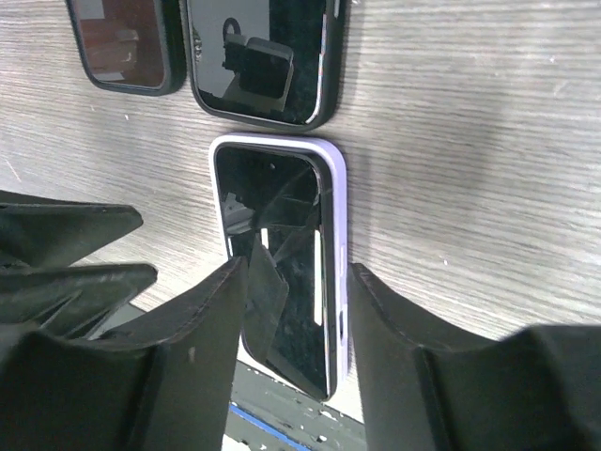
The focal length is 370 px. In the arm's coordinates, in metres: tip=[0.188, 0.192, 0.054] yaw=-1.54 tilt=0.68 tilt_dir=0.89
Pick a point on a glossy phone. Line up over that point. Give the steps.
Glossy phone: at (278, 185)
Going straight down, the gripper lands at: (325, 243)
Offset right in the image ~ -0.025 m
Offset up in the image ~ 0.023 m
Image right, in the arm's axes = (cos(yaw), sin(yaw)) = (cos(-1.54), sin(-1.54)) = (0.031, -1.000)
Image up, in the arm's axes = (-sin(yaw), cos(yaw)) = (1.000, 0.031)
Move = offset right * image right + offset up * image up = -0.025 * (0.031, -1.000) + 0.023 * (1.000, 0.031) = (0.022, 0.026) m
Target = tip + move = (0.188, 0.192) + (0.022, 0.026) = (0.210, 0.218) m
Length of the move = sqrt(0.022**2 + 0.026**2) = 0.034 m
Already lined up (within 0.02 m)? 0.034 >= 0.02, so no
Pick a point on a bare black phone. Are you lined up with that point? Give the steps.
Bare black phone: at (266, 56)
Going straight down, the gripper lands at: (325, 243)
Offset right in the image ~ -0.032 m
Offset up in the image ~ 0.077 m
Image right, in the arm's axes = (cos(yaw), sin(yaw)) = (cos(-1.54), sin(-1.54)) = (0.031, -1.000)
Image up, in the arm's axes = (-sin(yaw), cos(yaw)) = (1.000, 0.031)
Move = offset right * image right + offset up * image up = -0.032 * (0.031, -1.000) + 0.077 * (1.000, 0.031) = (0.076, 0.034) m
Target = tip + move = (0.188, 0.192) + (0.076, 0.034) = (0.264, 0.226) m
Length of the move = sqrt(0.076**2 + 0.034**2) = 0.083 m
Lined up (within 0.02 m)? 0.083 >= 0.02, so no
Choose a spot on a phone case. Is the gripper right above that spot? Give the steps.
Phone case: at (176, 58)
Going straight down, the gripper lands at: (325, 243)
Offset right in the image ~ -0.087 m
Offset up in the image ~ 0.076 m
Image right, in the arm's axes = (cos(yaw), sin(yaw)) = (cos(-1.54), sin(-1.54)) = (0.031, -1.000)
Image up, in the arm's axes = (-sin(yaw), cos(yaw)) = (1.000, 0.031)
Move = offset right * image right + offset up * image up = -0.087 * (0.031, -1.000) + 0.076 * (1.000, 0.031) = (0.073, 0.089) m
Target = tip + move = (0.188, 0.192) + (0.073, 0.089) = (0.261, 0.281) m
Length of the move = sqrt(0.073**2 + 0.089**2) = 0.115 m
Lined up (within 0.02 m)? 0.115 >= 0.02, so no
